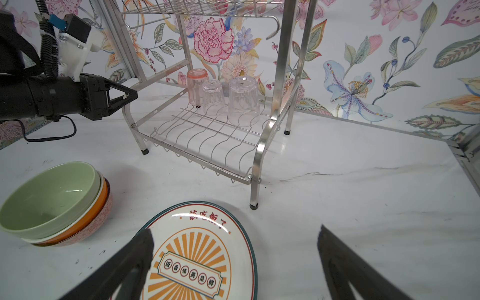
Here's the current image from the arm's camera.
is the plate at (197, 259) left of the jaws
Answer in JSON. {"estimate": true}
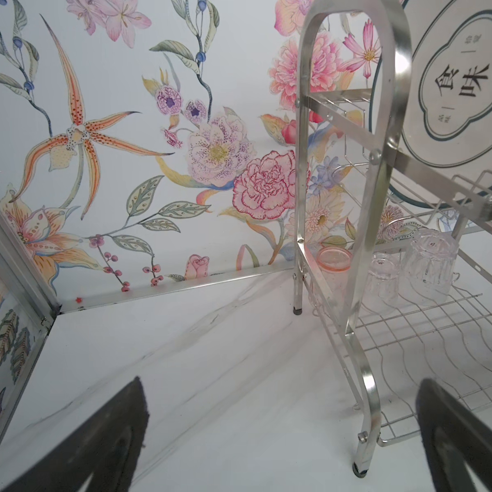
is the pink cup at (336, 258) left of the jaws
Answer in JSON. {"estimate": false}
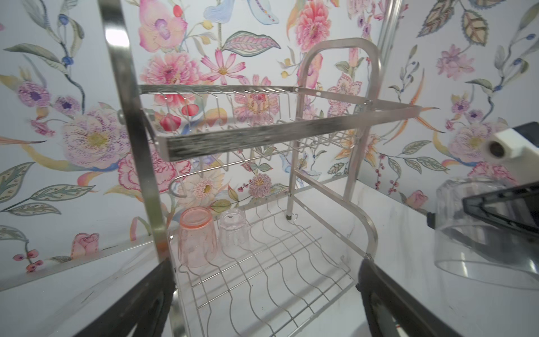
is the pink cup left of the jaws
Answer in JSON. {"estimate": true}
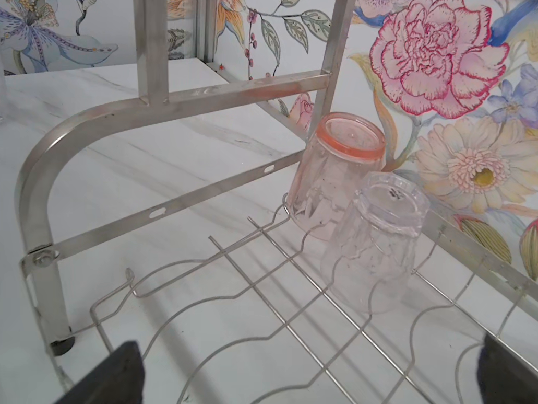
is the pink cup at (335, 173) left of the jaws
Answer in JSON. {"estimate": false}
